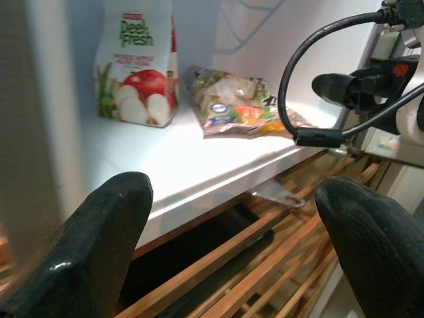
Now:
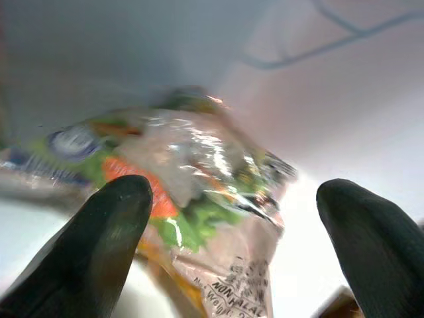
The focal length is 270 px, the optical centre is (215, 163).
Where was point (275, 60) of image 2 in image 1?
[235, 44]
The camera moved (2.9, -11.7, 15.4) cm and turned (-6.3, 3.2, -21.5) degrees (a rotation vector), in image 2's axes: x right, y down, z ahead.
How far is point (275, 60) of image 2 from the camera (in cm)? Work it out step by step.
Match in image 1: (235, 44)
Lens distortion: small
With the camera's turn undone = (235, 44) rotated by (6.3, -3.2, 21.5) degrees = (271, 22)
Disparity in y = 22 - 60 = -38 px
Pixels from centre = 22 - 163 = -141 px
Depth = (focal length · move down - pixels from centre · move ahead) / disparity = (270 · (-11.7) - (-141) · 15.4) / (-38) = (-3159 - (-2171.4)) / (-38) = -987.6 / (-38) = 26.0 cm
